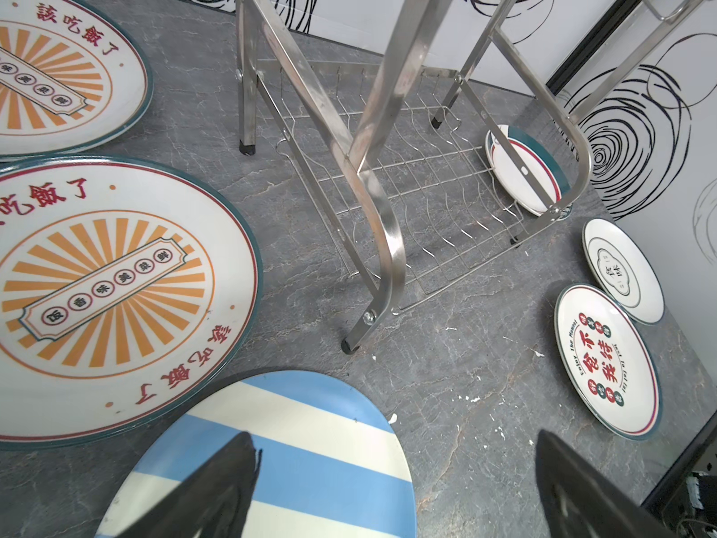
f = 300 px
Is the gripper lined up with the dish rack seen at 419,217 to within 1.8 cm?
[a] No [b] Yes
[a]
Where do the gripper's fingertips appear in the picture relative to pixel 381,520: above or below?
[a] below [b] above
[b]
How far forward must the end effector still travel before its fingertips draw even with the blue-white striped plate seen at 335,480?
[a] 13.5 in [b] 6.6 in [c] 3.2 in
[c]
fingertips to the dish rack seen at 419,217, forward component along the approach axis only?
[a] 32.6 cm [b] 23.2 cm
[a]
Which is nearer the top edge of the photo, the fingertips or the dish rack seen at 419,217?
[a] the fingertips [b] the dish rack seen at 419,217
[b]
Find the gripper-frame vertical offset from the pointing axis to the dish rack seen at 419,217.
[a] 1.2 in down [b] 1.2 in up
[a]
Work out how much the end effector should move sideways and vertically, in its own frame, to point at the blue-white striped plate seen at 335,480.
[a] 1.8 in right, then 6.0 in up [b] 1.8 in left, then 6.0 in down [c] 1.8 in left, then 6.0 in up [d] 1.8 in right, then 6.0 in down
[b]
